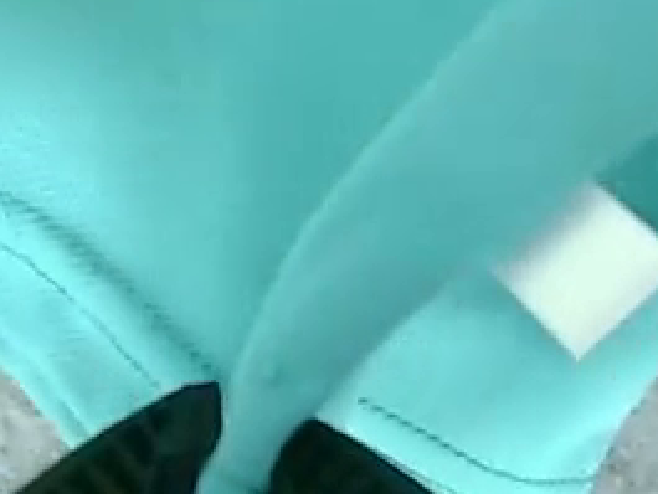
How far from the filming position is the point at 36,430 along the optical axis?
0.192 metres

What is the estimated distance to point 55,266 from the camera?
0.534 feet

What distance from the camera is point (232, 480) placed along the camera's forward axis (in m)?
0.130

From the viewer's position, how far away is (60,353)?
16.7 cm

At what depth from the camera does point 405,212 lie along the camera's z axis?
5.31 inches

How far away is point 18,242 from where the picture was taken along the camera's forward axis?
0.532 feet

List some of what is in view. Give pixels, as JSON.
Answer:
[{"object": "teal shirt", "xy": [324, 1]}, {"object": "small white tag", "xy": [589, 264]}]

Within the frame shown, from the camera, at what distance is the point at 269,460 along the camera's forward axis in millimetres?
131

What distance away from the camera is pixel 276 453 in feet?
0.428
